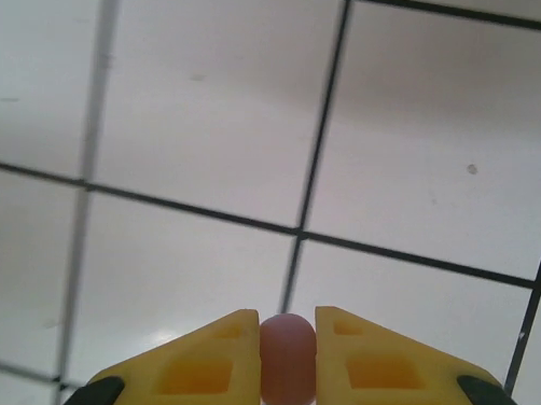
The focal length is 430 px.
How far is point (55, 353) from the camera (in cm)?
20.5
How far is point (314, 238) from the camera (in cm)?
18.2
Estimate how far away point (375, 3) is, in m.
0.168
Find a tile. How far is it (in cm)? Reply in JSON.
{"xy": [457, 116], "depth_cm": 16.9}
